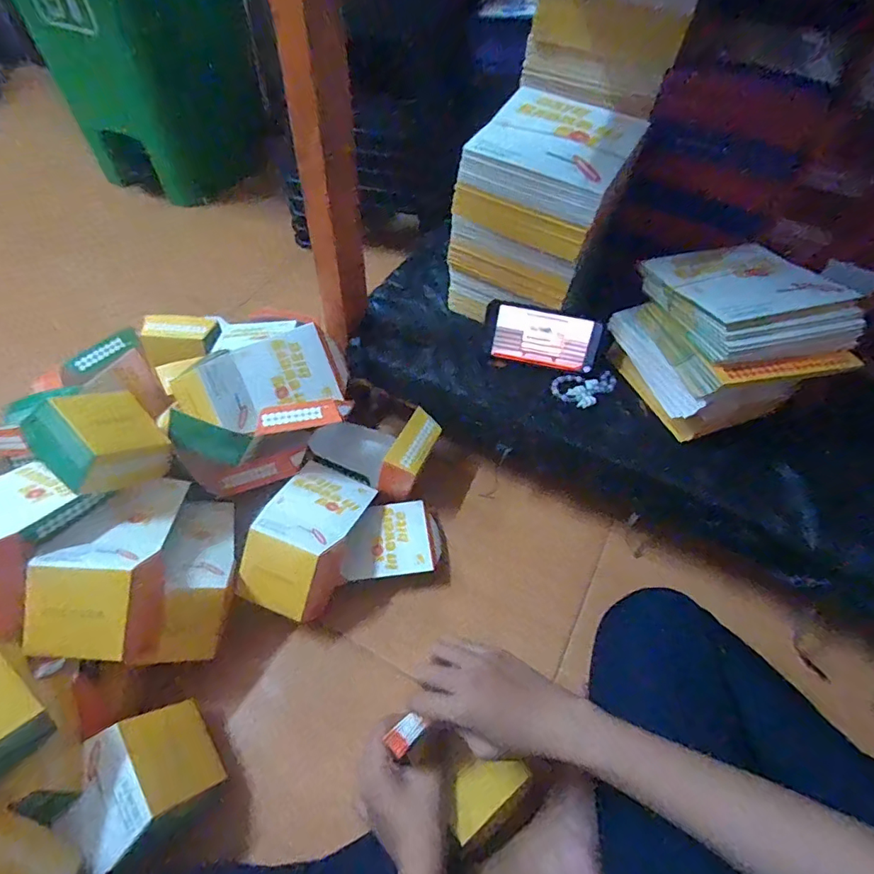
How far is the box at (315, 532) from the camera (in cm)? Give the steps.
Edge pixels: (331, 468), (270, 611)
Real span parallel to the image plane ≈ 20.0 cm
Apparent span = √((331 − 270)² + (611 − 468)²) = 155 px
Focal length ≈ 500 px
Depth = focal length × real span / apparent span = 500 × 20.0 / 155 = 64.5 cm
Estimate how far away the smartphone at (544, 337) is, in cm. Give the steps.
Edge pixels: (486, 327), (600, 347)
Real span parallel to the image plane ≈ 15.9 cm
Apparent span = √((600 − 486)² + (347 − 327)²) = 116 px
Depth = focal length × real span / apparent span = 500 × 15.9 / 116 = 68.5 cm
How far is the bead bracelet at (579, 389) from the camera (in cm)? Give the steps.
Edge pixels: (550, 390), (616, 383)
Real span parallel to the image plane ≈ 9.1 cm
Apparent span = √((616 − 550)² + (390 − 383)²) = 66 px
Depth = focal length × real span / apparent span = 500 × 9.1 / 66 = 68.9 cm
